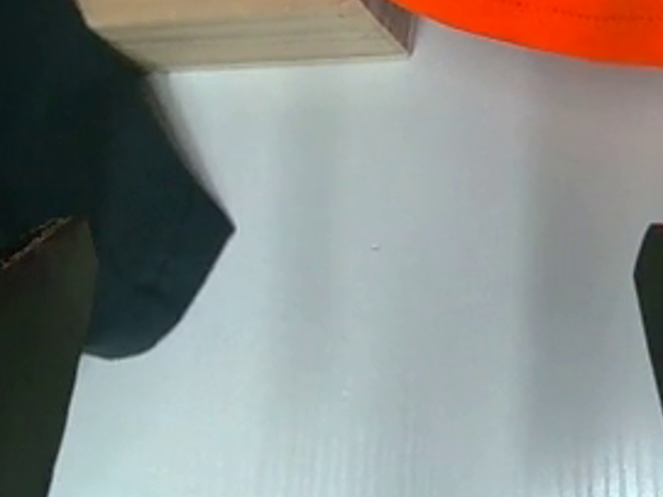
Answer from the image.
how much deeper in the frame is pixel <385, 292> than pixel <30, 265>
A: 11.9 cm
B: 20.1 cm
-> B
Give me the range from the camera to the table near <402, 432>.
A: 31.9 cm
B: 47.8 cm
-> A
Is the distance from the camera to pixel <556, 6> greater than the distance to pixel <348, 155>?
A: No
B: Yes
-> A
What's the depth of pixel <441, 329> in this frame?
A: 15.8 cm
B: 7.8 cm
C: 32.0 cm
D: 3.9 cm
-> C
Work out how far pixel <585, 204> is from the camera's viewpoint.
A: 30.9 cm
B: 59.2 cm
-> A
